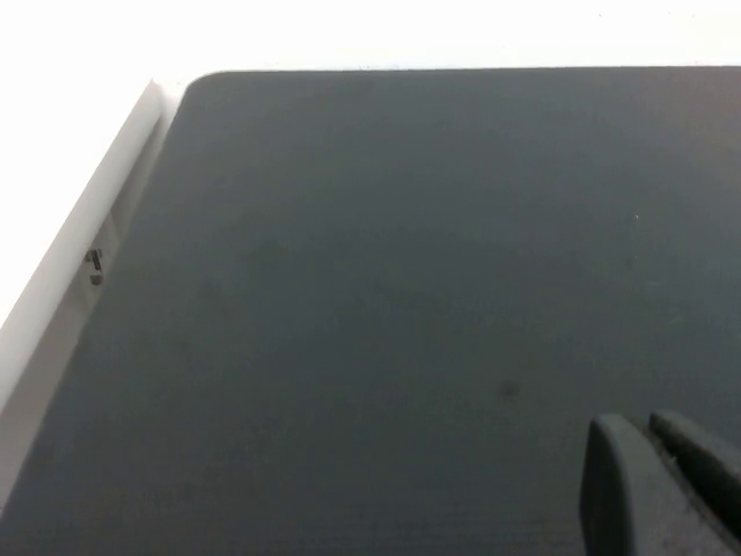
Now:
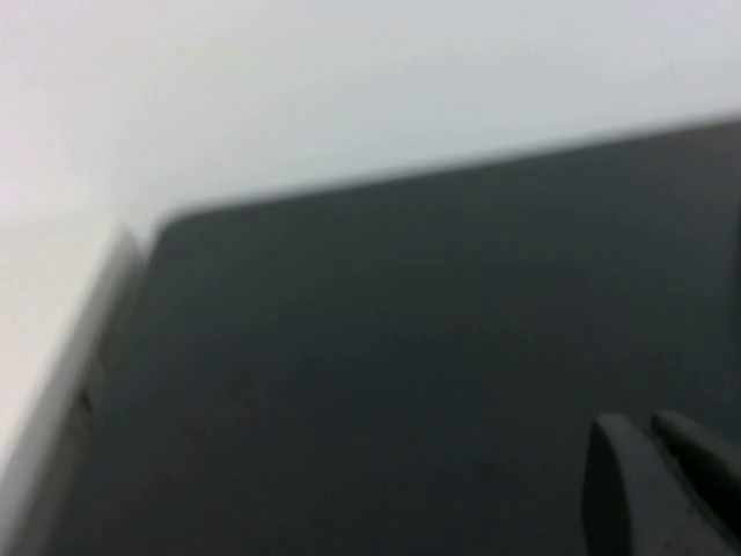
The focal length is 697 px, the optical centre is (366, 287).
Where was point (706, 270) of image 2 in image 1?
out of view
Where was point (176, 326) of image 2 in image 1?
[200, 197]
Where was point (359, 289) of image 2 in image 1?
[392, 191]
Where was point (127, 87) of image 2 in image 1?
out of view
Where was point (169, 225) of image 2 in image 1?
[202, 95]
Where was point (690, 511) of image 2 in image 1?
on the gripper
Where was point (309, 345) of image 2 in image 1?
[335, 238]
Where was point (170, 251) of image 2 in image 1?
[201, 122]
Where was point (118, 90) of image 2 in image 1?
out of view
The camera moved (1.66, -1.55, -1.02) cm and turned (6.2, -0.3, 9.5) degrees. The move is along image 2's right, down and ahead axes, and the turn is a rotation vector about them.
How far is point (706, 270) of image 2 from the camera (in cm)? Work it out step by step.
Match in image 1: out of view, so can't triangulate
Depth ≈ 40.8 cm
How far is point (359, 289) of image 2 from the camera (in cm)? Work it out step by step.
Match in image 1: (392, 191)
Lens distortion: small
Corrected for the turn = (392, 191) rotated by (-6.2, 0.3, -9.5) degrees = (386, 263)
Parallax in x = 386 - 359 = 27 px
Pixels from centre = 386 - 366 = 20 px
Depth = (focal length · move right - pixels from centre · move ahead) / parallax = (697 · 1.66 - 20 · (-1.02)) / 27 = (1157.02 - (-20.4)) / 27 = 1177.42 / 27 = 43.6 cm
